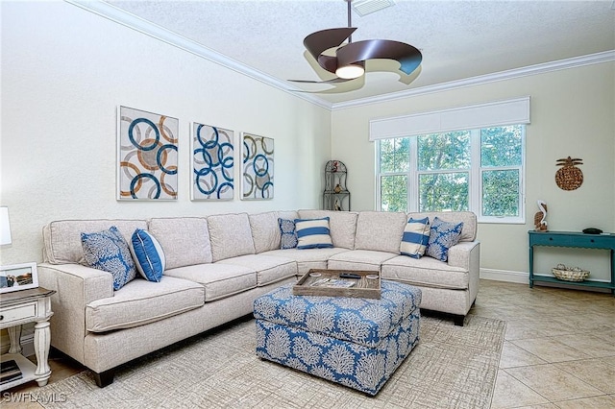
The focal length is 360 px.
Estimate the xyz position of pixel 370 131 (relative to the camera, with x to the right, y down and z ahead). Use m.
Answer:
(1.00, -1.17, 5.65)

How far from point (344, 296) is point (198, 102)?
258 cm

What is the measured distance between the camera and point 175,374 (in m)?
2.20

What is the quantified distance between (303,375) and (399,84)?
4118mm

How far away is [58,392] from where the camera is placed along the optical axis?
6.57 feet

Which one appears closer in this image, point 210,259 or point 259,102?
point 210,259

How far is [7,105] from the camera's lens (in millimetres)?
2357

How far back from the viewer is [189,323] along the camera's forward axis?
2518 millimetres

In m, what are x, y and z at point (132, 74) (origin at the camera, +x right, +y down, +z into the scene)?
(-1.53, -1.14, 3.10)

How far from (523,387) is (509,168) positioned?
3317mm

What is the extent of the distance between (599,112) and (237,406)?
483 cm

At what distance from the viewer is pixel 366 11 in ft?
9.83

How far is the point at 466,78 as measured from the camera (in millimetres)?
4758

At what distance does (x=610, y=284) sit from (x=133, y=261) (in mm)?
4847

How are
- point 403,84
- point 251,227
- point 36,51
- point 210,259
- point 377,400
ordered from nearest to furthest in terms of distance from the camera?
point 377,400
point 36,51
point 210,259
point 251,227
point 403,84

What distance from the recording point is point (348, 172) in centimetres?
596

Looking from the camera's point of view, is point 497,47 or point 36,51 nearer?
point 36,51

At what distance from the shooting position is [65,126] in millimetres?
2664

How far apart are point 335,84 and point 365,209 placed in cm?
202

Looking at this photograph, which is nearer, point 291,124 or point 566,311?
point 566,311

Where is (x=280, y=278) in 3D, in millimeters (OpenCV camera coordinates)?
(-258, 702, 3348)

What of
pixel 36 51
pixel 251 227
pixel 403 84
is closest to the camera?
pixel 36 51

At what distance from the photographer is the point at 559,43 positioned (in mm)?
3727
